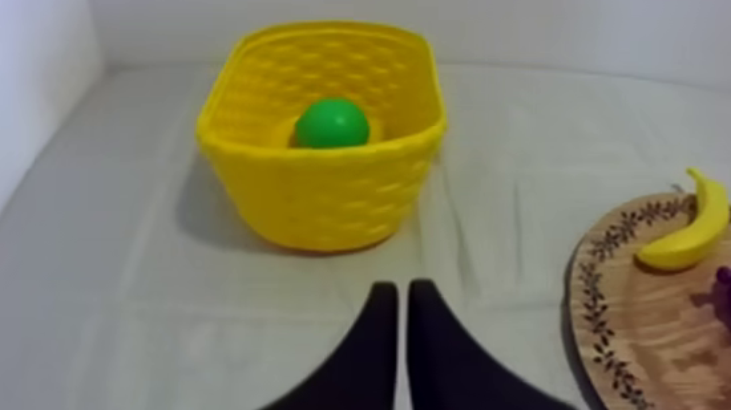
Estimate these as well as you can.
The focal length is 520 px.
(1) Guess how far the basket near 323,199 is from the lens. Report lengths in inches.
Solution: 15.0in.
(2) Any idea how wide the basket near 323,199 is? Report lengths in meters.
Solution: 0.182m, roughly.
